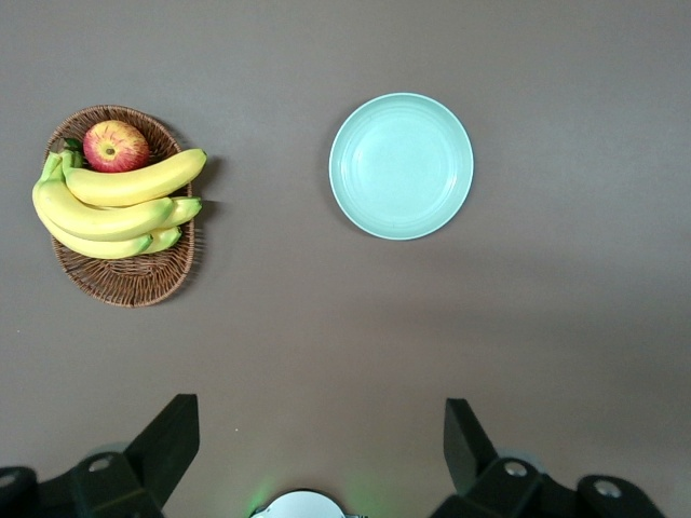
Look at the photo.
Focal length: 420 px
Operator: Are the camera and the spot at (x=389, y=96) separated by more than 70 cm? Yes or no?
Robot: No
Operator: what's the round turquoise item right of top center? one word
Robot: Plate
Operator: What's the length of the vector from the spot at (x=57, y=364) to the brown wicker basket @ (x=129, y=285)?
Robot: 19.3 cm
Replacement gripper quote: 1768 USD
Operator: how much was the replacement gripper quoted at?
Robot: 1768 USD
Operator: How far does the camera sit from the spot at (x=393, y=400)?
Robot: 67.2 cm
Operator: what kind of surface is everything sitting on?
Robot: Plain grey flat surface
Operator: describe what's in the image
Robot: A wicker basket holding bananas and an apple sits near a light turquoise plate on a grey surface, with black gripper parts along the bottom edge.
Operator: How far does the spot at (x=29, y=423) lie from the point of view of this shot?
Robot: 68.0 cm
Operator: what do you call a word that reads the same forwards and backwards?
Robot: It's called a palindrome.
